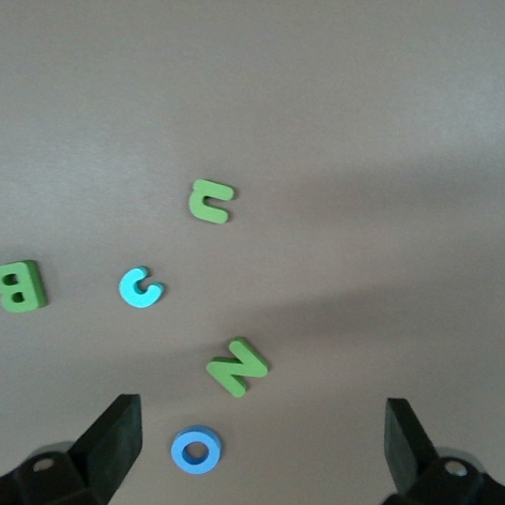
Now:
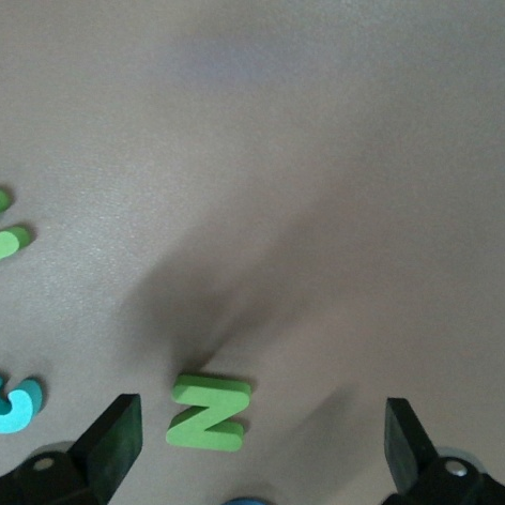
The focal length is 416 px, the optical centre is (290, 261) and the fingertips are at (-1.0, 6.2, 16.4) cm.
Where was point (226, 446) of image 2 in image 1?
[234, 391]
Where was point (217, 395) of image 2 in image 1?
[252, 359]
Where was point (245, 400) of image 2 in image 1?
[264, 372]
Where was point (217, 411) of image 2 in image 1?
[245, 368]
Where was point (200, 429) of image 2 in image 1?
[229, 372]
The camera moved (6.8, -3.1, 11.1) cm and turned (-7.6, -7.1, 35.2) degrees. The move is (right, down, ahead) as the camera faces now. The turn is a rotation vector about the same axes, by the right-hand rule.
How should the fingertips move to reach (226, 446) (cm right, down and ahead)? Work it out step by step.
Same point in image 1: (234, 391)
Lens distortion: small
With the camera's turn undone = (234, 391) rotated by (7.6, 7.1, -35.2) degrees = (350, 329)
Parallax in x = 350 − 226 = 124 px
Pixels from centre = 350 − 290 = 60 px
Depth = (focal length × move right − pixels from centre × move ahead) / parallax = (416 × 6.8 − 60 × 11.1) / 124 = (2828.8 − 666) / 124 = 2162.8 / 124 = 17.4 cm
Right of the camera = (x − centre x) × depth / focal length = (226 − 290) × 17.4 / 416 = -2.7 cm
Down from the camera = (y − centre y) × depth / focal length = (446 − 261) × 17.4 / 416 = 7.7 cm
Offset = (right, down, depth) − fingertips = (-2.7, 7.7, 17.4) − (-1.0, 6.2, 16.4) = (-1.7, 1.5, 1.0) cm
Between the fingers? maybe
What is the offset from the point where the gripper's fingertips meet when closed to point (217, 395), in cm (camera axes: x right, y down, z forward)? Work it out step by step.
Same point in image 1: (252, 359)
Lens distortion: small
With the camera's turn undone = (252, 359) rotated by (7.6, 7.1, -35.2) degrees = (347, 294)
Parallax in x = 347 − 217 = 130 px
Pixels from centre = 347 − 290 = 57 px
Depth = (focal length × move right − pixels from centre × move ahead) / parallax = (416 × 6.8 − 57 × 11.1) / 130 = (2828.8 − 632.7) / 130 = 2196.1 / 130 = 16.9 cm
Right of the camera = (x − centre x) × depth / focal length = (217 − 290) × 16.9 / 416 = -3.0 cm
Down from the camera = (y − centre y) × depth / focal length = (395 − 261) × 16.9 / 416 = 5.4 cm
Offset = (right, down, depth) − fingertips = (-3.0, 5.4, 16.9) − (-1.0, 6.2, 16.4) = (-2.0, -0.8, 0.5) cm
Between the fingers? maybe
